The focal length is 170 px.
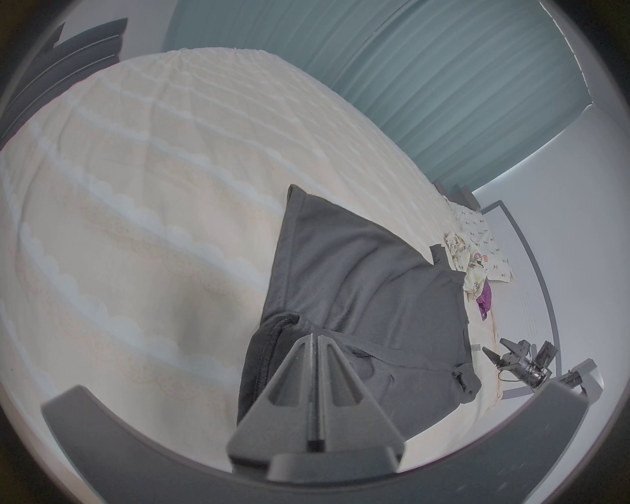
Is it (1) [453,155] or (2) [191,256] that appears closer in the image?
(2) [191,256]

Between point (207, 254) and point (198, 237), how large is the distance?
0.052 ft

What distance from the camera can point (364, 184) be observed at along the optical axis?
0.32 m

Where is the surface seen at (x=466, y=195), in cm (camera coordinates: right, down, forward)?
(150.0, -55.7, 127.5)

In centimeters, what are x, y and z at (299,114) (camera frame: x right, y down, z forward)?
(-3.3, -30.4, 31.3)

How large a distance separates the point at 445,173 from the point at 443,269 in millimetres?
1566

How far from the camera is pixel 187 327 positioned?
9.2 cm

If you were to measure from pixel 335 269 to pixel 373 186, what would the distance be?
25.0cm

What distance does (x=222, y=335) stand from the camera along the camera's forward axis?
10.3 centimetres

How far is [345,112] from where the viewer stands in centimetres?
56.2

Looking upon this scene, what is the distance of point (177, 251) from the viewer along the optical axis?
0.10 meters

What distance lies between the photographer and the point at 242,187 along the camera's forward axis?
0.517ft

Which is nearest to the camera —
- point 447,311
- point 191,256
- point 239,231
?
point 191,256

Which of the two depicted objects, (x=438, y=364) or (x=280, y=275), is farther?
(x=438, y=364)

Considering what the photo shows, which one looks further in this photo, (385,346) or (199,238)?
(385,346)

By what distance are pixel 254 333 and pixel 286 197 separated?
140mm

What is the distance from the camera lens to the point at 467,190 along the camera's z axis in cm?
130.7

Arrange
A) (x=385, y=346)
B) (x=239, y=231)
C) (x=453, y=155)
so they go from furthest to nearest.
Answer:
(x=453, y=155)
(x=385, y=346)
(x=239, y=231)

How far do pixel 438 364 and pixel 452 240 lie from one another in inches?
20.80

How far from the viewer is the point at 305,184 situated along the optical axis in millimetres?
212

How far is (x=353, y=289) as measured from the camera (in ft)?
0.59

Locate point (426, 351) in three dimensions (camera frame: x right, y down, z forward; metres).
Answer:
(0.179, 0.159, 0.218)

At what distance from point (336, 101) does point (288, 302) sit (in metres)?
0.88
